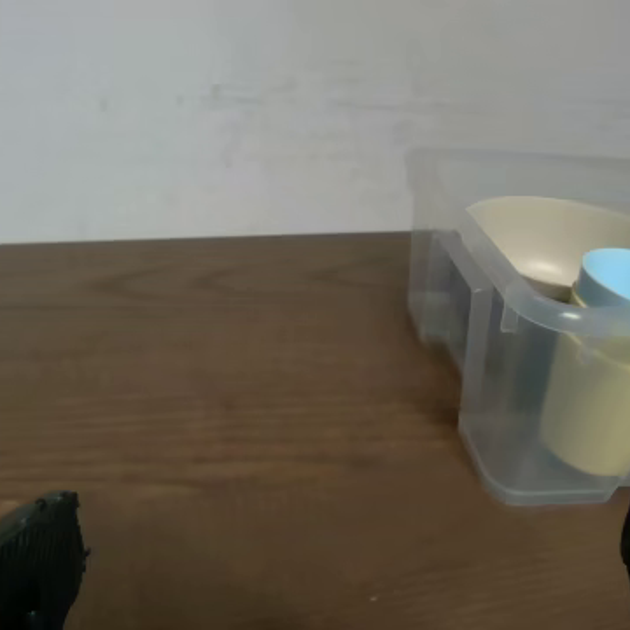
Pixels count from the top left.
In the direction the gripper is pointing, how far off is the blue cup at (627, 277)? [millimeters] About 220 millimeters along the axis.
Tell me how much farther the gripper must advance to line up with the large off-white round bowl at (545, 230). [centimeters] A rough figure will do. Estimated 39 centimeters.
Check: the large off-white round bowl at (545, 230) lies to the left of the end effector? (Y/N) N.
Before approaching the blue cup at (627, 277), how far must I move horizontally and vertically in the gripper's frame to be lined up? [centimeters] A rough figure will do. To line the gripper up with the blue cup at (627, 277) in its own frame, it should move 16 centimeters to the right and 5 centimeters down.
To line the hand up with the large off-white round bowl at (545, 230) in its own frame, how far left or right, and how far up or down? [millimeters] The gripper should go 170 millimeters to the right and 72 millimeters down.
